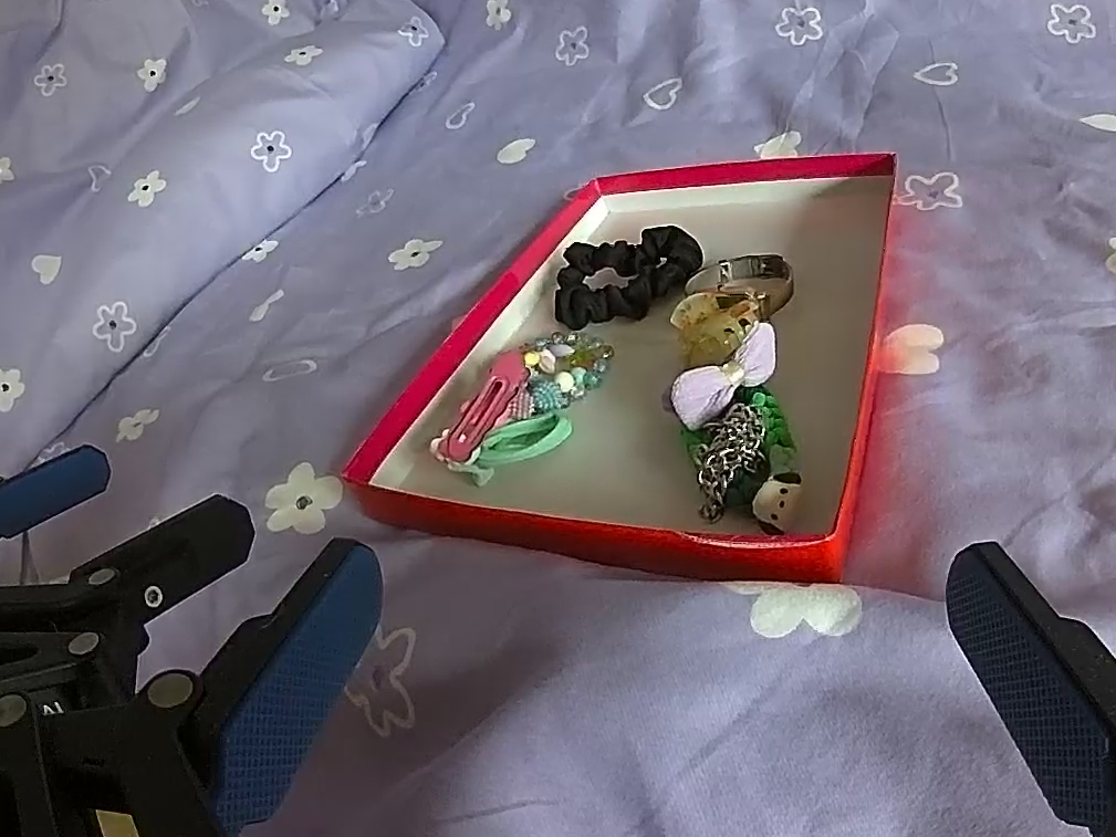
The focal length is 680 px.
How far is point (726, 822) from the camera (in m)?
0.12
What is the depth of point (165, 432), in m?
0.38
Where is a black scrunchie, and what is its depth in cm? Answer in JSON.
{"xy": [654, 264], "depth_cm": 39.1}
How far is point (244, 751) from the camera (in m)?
0.06
